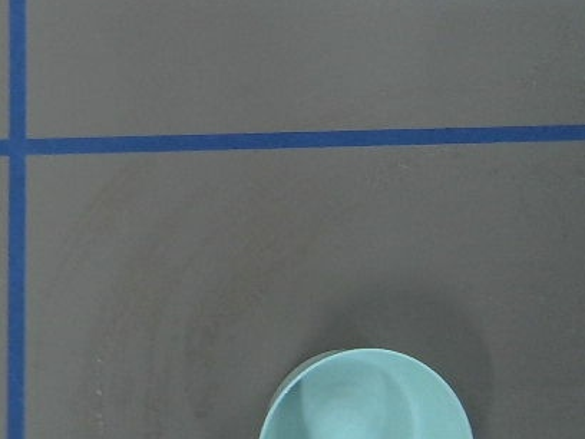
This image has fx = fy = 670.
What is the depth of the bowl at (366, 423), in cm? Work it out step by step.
Physical span ≈ 11.6 cm
Opposite edges: (265, 418), (468, 418)
Span in the image = 468 - 265 = 203 px
Depth = focal length × physical span / span in the image = 670 × 11.6 / 203 = 38.3 cm
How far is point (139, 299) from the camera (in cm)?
40.2
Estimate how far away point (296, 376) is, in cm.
38.4
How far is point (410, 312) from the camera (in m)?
0.414
